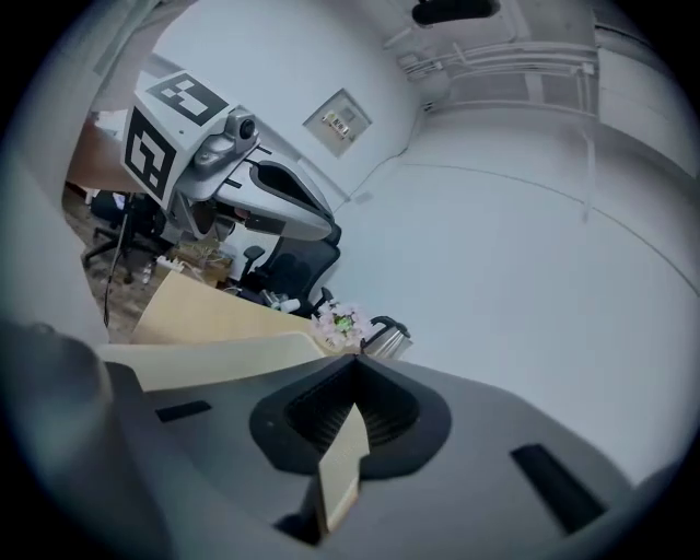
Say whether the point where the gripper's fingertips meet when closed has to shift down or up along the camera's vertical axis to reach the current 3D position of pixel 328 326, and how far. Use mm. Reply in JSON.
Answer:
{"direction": "down", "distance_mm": 106}

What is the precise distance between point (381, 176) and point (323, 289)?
4.211 ft

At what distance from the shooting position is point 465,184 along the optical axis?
928 mm

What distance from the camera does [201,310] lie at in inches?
13.01

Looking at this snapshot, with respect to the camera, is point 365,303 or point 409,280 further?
point 365,303

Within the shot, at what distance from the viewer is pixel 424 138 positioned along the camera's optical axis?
1.369 metres

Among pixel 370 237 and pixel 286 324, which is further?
pixel 370 237

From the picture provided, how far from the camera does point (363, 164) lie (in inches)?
57.79

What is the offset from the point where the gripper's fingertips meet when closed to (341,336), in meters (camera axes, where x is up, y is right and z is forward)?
(-0.132, -0.027, 0.392)

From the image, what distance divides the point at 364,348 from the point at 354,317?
0.884 feet

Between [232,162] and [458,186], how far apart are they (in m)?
1.316

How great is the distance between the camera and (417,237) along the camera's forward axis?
1.062 metres

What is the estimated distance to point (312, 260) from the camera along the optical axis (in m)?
1.270

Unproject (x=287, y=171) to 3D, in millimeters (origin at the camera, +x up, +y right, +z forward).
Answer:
(108, -67, 145)

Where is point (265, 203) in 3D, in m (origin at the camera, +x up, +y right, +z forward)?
(0.061, -0.073, 0.122)

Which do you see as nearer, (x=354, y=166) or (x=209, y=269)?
(x=209, y=269)

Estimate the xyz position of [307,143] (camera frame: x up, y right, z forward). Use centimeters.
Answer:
(115.7, -38.8, 117.9)

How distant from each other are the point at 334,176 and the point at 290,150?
46.4 cm

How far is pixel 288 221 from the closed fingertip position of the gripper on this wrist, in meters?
0.117

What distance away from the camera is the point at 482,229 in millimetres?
772

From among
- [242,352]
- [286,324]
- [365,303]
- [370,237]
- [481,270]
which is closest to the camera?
[242,352]

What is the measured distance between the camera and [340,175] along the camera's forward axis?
1.445 m

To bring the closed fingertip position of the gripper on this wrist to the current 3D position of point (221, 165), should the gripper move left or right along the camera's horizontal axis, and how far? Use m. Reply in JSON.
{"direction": "left", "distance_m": 0.106}

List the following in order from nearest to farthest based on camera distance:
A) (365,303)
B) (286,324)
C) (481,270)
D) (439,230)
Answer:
(286,324)
(481,270)
(439,230)
(365,303)

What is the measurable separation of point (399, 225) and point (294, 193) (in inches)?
45.97

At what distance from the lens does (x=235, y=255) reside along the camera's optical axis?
4.431 feet

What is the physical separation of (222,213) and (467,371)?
0.943m
